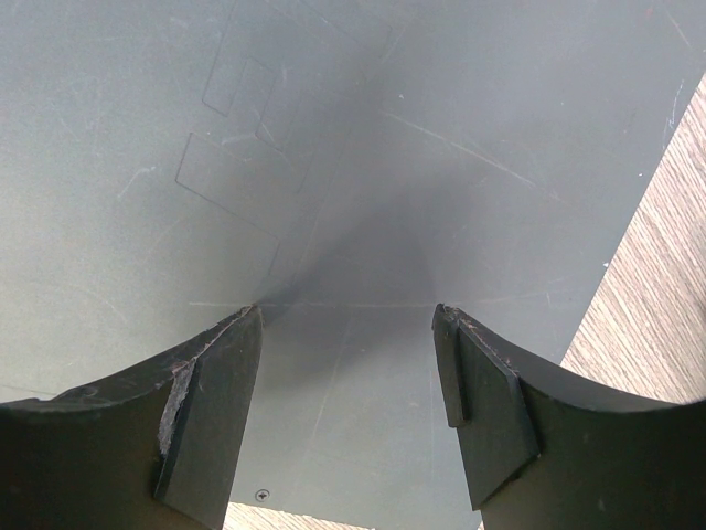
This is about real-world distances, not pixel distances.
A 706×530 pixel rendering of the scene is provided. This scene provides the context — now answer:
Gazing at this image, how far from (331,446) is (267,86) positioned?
13.5 cm

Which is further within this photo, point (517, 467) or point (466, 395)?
point (466, 395)

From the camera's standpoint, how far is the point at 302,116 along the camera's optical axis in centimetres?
14.0

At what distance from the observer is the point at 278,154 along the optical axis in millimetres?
142

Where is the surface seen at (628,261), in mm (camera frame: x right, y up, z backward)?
(146, 2, -228)

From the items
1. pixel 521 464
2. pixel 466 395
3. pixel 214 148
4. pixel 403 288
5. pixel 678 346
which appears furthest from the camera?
pixel 678 346

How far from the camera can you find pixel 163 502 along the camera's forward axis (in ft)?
0.257

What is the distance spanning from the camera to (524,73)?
0.150m

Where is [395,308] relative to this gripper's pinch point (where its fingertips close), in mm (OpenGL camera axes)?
(18, 1, -13)

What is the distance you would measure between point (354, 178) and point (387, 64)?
0.126 feet

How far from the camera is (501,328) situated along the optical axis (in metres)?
0.173

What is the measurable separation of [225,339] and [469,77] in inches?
4.58

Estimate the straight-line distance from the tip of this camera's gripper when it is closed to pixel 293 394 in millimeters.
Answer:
40

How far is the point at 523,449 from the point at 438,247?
0.302ft

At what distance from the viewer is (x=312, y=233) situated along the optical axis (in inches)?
5.91

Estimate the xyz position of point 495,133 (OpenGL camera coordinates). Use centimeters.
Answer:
(5.0, 4.7, -15.4)

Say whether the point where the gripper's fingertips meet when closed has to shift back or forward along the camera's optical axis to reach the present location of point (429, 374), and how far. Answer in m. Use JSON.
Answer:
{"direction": "forward", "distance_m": 0.023}

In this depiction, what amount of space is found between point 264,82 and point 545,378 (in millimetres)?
115

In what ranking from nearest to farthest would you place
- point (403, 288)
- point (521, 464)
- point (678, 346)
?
point (521, 464), point (403, 288), point (678, 346)

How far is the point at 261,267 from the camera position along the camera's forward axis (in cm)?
15.0

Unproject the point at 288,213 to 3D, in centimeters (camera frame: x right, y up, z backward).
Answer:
(-2.2, 1.7, -14.7)

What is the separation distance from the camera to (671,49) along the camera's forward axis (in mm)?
158

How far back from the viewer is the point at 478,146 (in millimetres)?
154

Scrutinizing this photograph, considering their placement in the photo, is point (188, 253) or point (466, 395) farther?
point (188, 253)

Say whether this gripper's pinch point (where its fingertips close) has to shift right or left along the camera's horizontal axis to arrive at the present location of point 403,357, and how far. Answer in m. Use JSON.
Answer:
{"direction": "right", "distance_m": 0.022}

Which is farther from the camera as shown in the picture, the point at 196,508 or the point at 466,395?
the point at 466,395

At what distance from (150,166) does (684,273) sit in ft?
0.883
